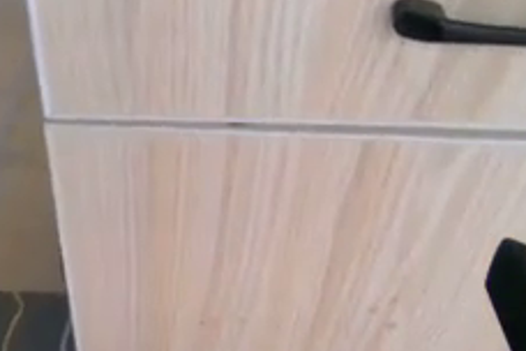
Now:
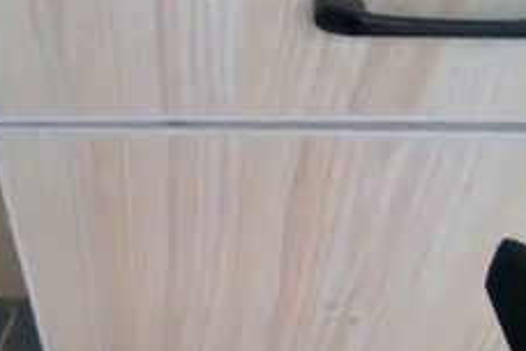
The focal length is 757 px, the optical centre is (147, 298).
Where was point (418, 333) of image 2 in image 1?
[456, 338]
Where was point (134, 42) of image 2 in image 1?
[205, 42]
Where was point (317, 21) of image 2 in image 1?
[394, 26]
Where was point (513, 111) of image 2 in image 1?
out of view
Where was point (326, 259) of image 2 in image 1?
[373, 263]
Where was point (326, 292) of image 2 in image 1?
[369, 295]
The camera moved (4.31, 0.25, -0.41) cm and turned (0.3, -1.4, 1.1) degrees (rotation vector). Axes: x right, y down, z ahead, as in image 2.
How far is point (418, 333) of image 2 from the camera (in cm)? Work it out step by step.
In image 1: (456, 338)
Lens distortion: small
Without the rotation = (456, 338) rotated by (-0.3, 1.4, -1.1) degrees = (479, 336)
Disparity in x = 479 - 418 = 61 px
Pixels from centre = 479 - 147 = 332 px
Depth = (focal length * move right - pixels from centre * move ahead) / disparity = (757 * 4.31 - 332 * (-0.41)) / 61 = (3262.67 - (-136.12)) / 61 = 3398.79 / 61 = 55.7 cm
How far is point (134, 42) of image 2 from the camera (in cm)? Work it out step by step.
In image 1: (205, 42)
Lens distortion: small
Without the rotation = (205, 42) rotated by (-0.3, 1.4, -1.1) degrees = (219, 45)
Disparity in x = 219 - 134 = 85 px
Pixels from centre = 219 - 147 = 72 px
Depth = (focal length * move right - pixels from centre * move ahead) / disparity = (757 * 4.31 - 72 * (-0.41)) / 85 = (3262.67 - (-29.52)) / 85 = 3292.19 / 85 = 38.7 cm
